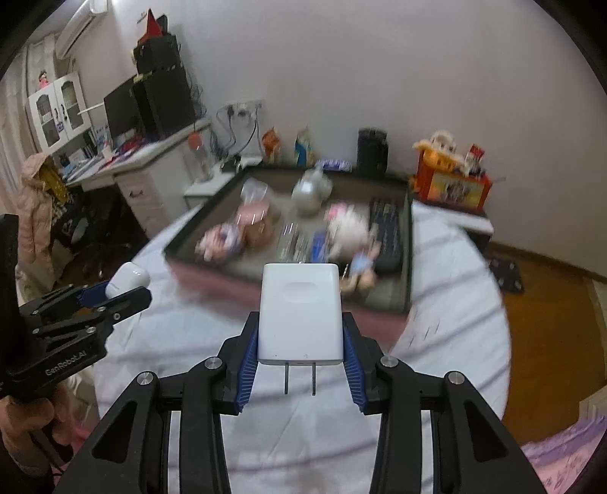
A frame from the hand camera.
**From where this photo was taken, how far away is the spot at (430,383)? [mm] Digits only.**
66

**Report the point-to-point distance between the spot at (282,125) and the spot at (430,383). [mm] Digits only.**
1251

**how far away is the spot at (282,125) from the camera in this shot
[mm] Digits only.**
1065

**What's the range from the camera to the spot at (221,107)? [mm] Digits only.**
1056

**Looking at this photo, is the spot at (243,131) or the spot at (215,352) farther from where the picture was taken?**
spot at (243,131)

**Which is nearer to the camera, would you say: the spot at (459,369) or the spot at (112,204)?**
spot at (459,369)

